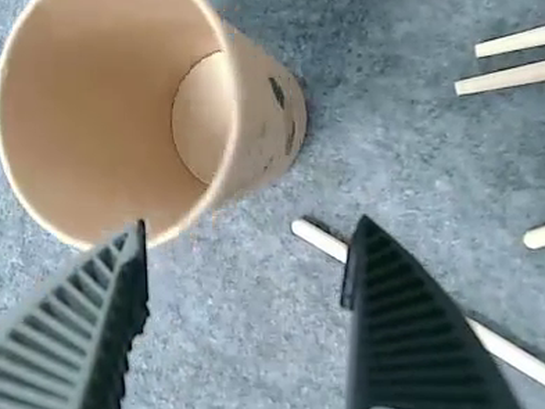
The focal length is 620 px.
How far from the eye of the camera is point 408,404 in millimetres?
85

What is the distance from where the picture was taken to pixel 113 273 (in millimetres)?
110

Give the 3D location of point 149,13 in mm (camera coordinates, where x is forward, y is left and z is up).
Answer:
(182, 37, 57)

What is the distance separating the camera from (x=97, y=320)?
0.098m

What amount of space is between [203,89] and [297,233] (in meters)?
0.065

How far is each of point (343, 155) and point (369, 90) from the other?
2.4cm

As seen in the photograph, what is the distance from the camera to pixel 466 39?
203 millimetres

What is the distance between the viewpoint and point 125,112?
211mm

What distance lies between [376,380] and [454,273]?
0.130 metres

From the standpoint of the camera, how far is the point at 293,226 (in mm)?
224

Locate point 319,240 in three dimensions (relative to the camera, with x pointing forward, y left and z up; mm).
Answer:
(220, -16, -12)

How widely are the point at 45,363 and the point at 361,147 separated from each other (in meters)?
0.149

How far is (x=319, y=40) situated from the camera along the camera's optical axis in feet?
0.716

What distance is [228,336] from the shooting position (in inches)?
9.47

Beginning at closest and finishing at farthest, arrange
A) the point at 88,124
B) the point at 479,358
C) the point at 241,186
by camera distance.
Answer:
the point at 479,358
the point at 241,186
the point at 88,124

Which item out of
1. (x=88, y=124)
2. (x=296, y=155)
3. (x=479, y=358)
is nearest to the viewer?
(x=479, y=358)

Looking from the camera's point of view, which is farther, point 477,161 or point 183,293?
point 183,293

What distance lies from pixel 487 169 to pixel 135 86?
119mm

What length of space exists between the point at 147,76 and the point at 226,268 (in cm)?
7.7

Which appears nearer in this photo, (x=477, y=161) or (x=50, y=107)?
(x=50, y=107)

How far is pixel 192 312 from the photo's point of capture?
0.245 meters

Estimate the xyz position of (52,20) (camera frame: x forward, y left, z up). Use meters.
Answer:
(0.163, 0.060, 0.050)
